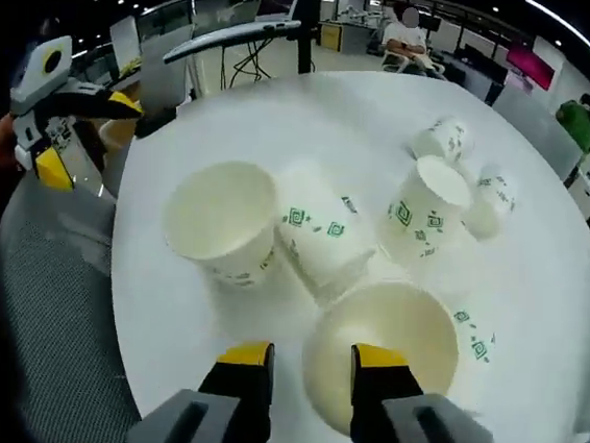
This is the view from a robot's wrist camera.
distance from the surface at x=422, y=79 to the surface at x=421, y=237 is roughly 0.769 meters
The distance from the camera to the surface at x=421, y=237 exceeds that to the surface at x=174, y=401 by 0.106 meters.
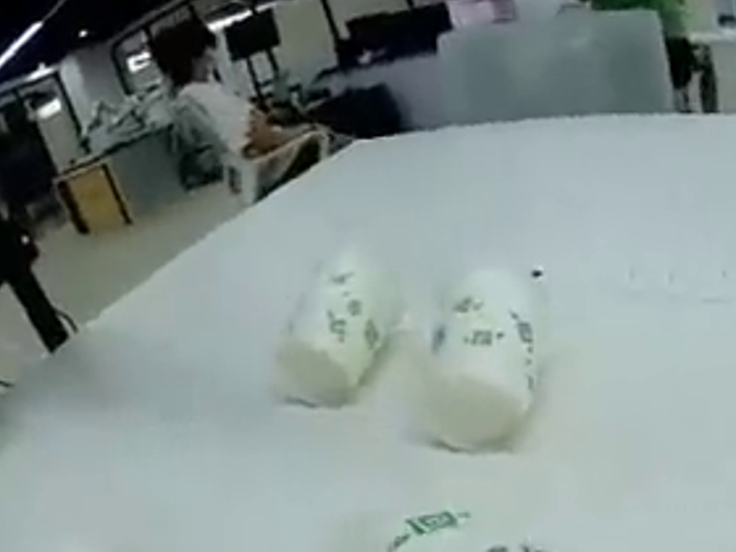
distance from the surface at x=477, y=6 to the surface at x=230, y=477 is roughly 2.835 meters
